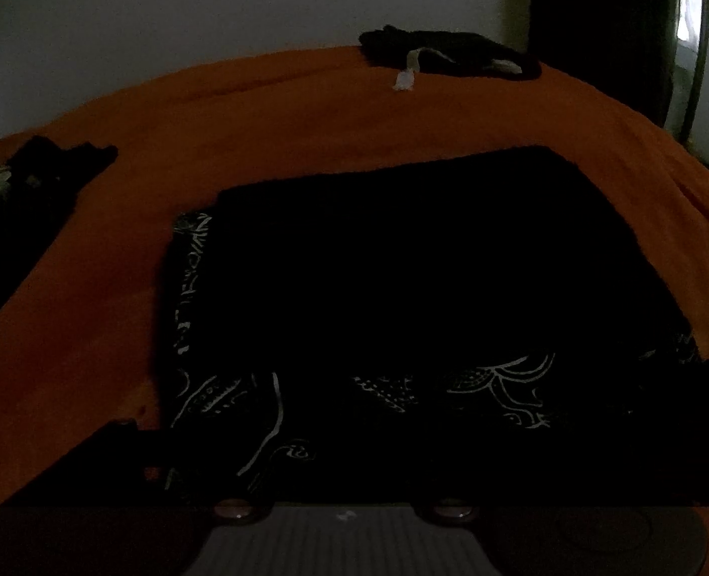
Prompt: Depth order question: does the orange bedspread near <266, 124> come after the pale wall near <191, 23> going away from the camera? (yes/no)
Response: no

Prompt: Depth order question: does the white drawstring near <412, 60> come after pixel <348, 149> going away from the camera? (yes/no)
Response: yes

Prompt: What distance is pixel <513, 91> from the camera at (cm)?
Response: ~53.8 cm

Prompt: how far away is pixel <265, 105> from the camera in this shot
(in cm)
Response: ~46.6 cm

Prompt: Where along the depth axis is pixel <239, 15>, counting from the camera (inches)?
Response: ~31.6 in

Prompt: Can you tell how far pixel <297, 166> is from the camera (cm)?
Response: ~31.9 cm

